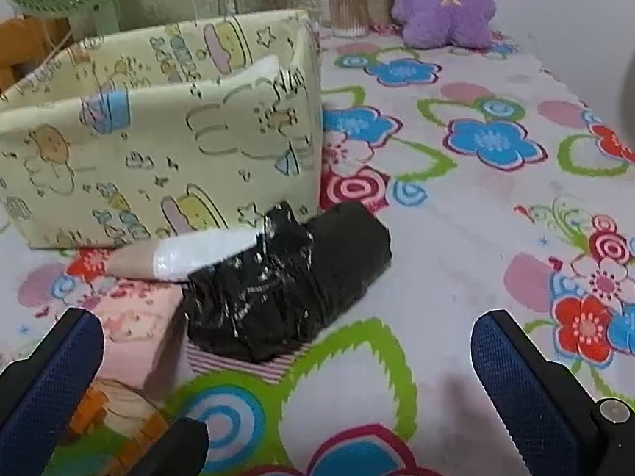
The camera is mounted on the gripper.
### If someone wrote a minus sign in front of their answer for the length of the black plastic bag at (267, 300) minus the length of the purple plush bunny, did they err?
no

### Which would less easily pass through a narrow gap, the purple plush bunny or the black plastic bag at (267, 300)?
the purple plush bunny

